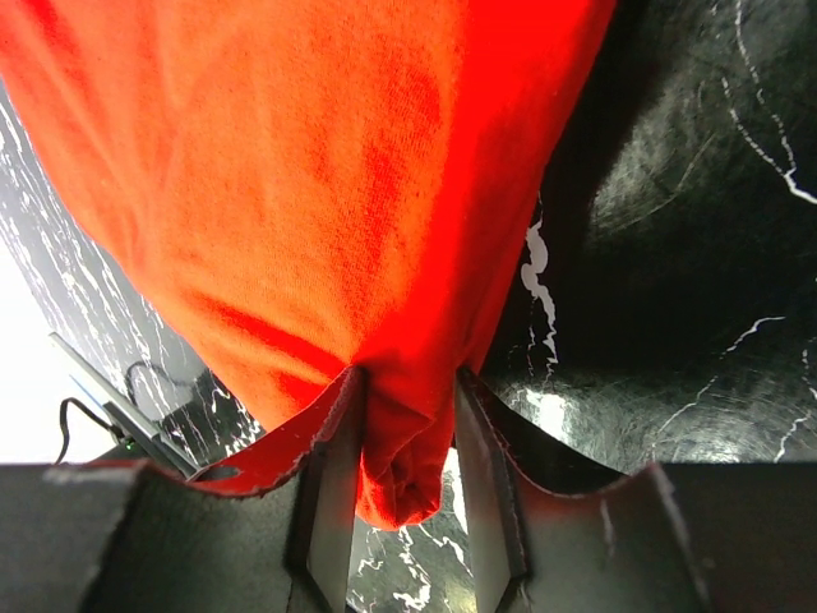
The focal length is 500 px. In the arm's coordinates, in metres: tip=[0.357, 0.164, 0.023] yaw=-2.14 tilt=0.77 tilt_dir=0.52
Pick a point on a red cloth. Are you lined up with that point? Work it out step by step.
Red cloth: at (308, 173)
Spot straight below the gripper: (407, 377)
Gap right in the image ≈ -0.018 m
Gap up in the image ≈ 0.061 m
Image right, in the arm's axes = (cos(yaw), sin(yaw)) = (cos(-2.14), sin(-2.14)) = (-0.539, -0.842)
Image up, in the arm's axes = (-sin(yaw), cos(yaw)) = (0.842, -0.539)
Move = gap right * image right + gap up * image up = -0.018 * (-0.539, -0.842) + 0.061 * (0.842, -0.539) = (0.061, -0.018) m
Target = tip + move = (0.357, 0.164) + (0.061, -0.018) = (0.418, 0.146) m
Distance to move = sqrt(0.061^2 + (-0.018)^2) = 0.064 m
Lined up (within 0.02 m)? 0.064 >= 0.02, so no
